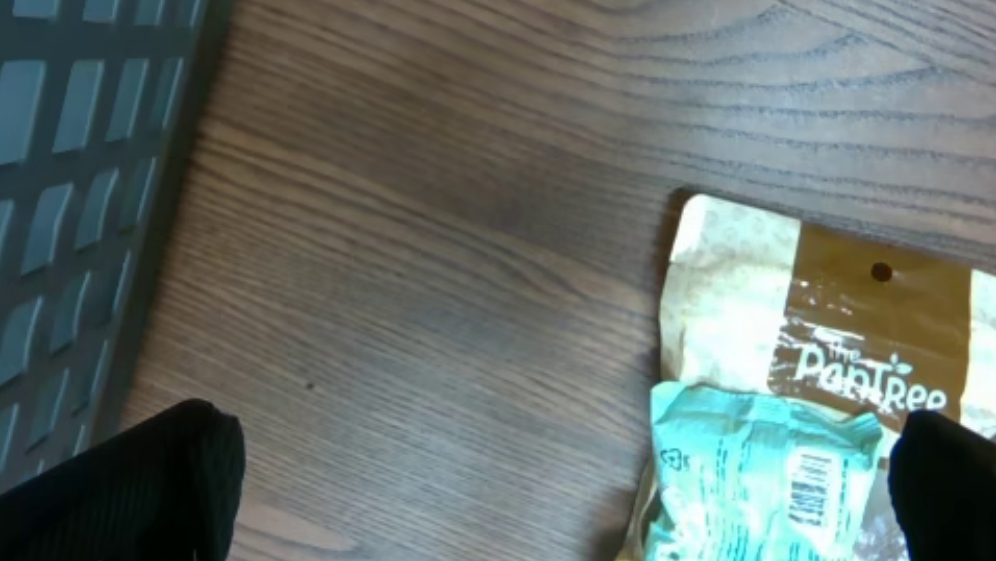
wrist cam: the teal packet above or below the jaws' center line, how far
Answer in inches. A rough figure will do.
5 inches down
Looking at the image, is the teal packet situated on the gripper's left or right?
right
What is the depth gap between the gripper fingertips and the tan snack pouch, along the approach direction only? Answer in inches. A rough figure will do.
5 inches
